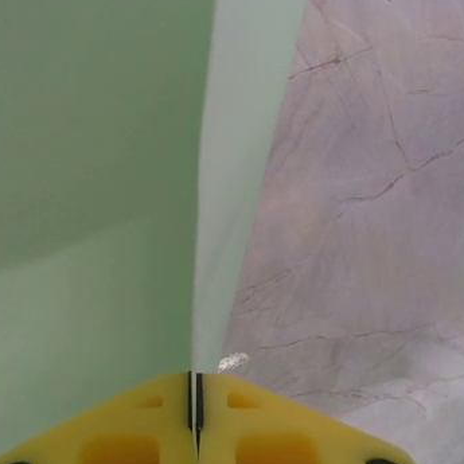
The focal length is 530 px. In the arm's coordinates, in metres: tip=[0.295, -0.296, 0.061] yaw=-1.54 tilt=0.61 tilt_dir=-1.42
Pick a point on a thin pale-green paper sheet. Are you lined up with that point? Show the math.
Thin pale-green paper sheet: pixel (26, 34)
Where the gripper would land if it went straight down: (94, 298)
Error right in the image ≈ -0.009 m
Error up in the image ≈ 0.060 m
Image right, in the arm's axes = (cos(yaw), sin(yaw)) = (cos(-1.54), sin(-1.54)) = (0.031, -1.000)
Image up, in the arm's axes = (-sin(yaw), cos(yaw)) = (1.000, 0.031)
Move = error right × image right + error up × image up = -0.009 × (0.031, -1.000) + 0.060 × (1.000, 0.031) = (0.060, 0.011) m
Target = tip + move = (0.295, -0.296) + (0.060, 0.011) = (0.355, -0.285) m
Length of the move = √(0.060² + 0.011²) = 0.061 m
Lined up (within 0.02 m)? 0.061 ≥ 0.02, so no
